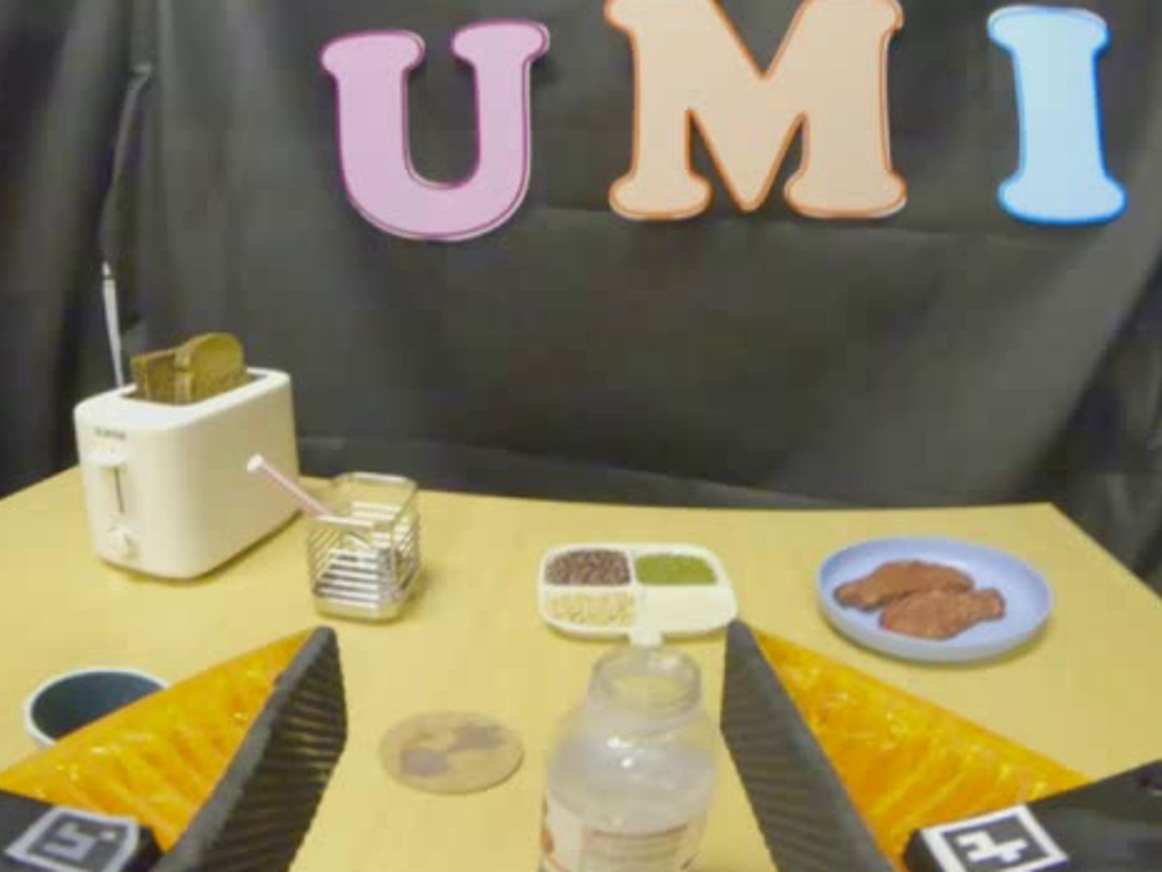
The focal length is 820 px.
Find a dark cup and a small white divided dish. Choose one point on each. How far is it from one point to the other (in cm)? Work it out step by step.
Dark cup: pixel (76, 698), depth ~ 31.2 cm
Small white divided dish: pixel (663, 605), depth ~ 58.4 cm
Gap in the image plane ~ 31.8 cm
Depth gap = 58.4 - 31.2 = 27.2 cm
Total distance = sqrt(gap in the image plane**2 + depth gap**2) = sqrt(31.8**2 + 27.2**2) = 41.8 cm
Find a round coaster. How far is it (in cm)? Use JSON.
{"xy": [453, 755], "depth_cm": 40.7}
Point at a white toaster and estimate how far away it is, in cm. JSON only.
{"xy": [176, 498], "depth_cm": 58.9}
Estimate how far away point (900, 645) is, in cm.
48.9
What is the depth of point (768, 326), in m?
0.919
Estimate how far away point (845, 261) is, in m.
0.888
